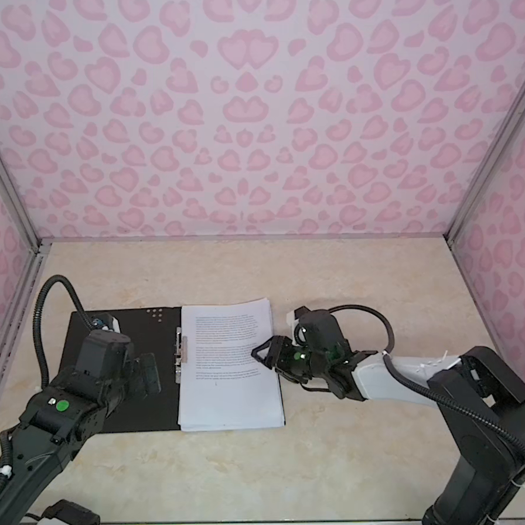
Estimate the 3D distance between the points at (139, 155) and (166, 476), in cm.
72.3
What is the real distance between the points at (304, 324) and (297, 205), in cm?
50.2
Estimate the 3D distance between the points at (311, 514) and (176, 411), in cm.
31.5
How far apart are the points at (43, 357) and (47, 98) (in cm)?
63.6
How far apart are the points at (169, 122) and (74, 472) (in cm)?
76.6
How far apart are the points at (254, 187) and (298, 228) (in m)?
0.196
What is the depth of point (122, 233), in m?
1.263
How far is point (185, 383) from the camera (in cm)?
94.4
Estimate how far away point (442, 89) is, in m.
0.946
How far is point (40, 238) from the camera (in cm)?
126.5
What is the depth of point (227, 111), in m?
0.992
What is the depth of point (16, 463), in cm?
48.5
